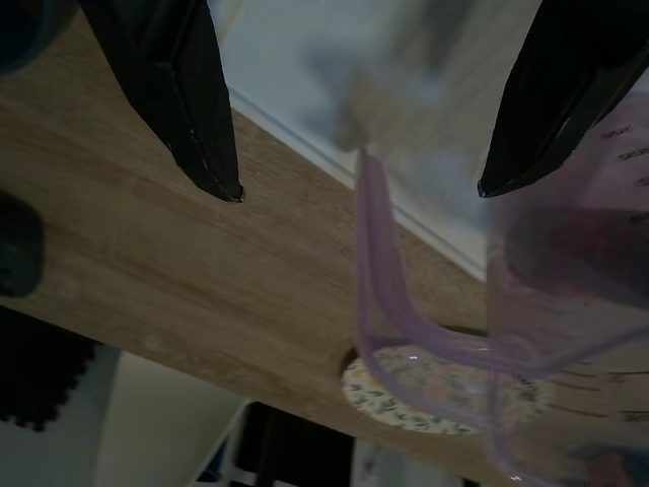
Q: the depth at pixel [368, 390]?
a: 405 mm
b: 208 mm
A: a: 405 mm
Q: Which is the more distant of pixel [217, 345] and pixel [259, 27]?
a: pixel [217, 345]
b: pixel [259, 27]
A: a: pixel [217, 345]
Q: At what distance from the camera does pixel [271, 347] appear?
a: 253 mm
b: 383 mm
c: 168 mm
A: b: 383 mm
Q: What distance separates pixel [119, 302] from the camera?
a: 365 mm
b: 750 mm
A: a: 365 mm
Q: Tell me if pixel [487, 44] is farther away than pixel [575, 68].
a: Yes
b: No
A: a: Yes
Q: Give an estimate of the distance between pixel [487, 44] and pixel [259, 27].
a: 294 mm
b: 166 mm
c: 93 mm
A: c: 93 mm
